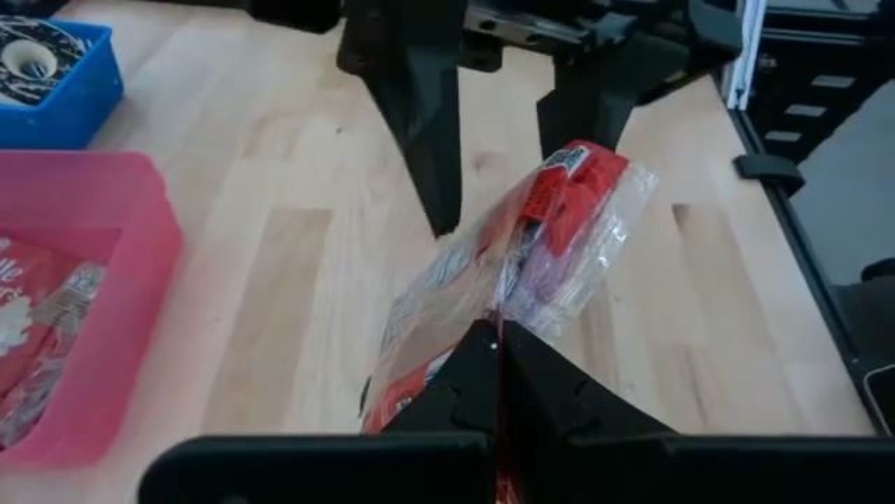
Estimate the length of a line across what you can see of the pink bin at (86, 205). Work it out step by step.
True size ≈ 18.4 cm
Edge pixels: (90, 153), (90, 462)
Size in the image = 462 − 153 = 309 px
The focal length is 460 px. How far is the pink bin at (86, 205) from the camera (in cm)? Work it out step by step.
Depth = focal length × true size / size in the image = 460 × 18.4 / 309 = 27.4 cm
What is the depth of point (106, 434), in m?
0.249
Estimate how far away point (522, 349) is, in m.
0.088
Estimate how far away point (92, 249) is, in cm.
32.1
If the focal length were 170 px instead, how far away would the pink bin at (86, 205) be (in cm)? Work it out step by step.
Depth = focal length × true size / size in the image = 170 × 18.4 / 309 = 10.1 cm
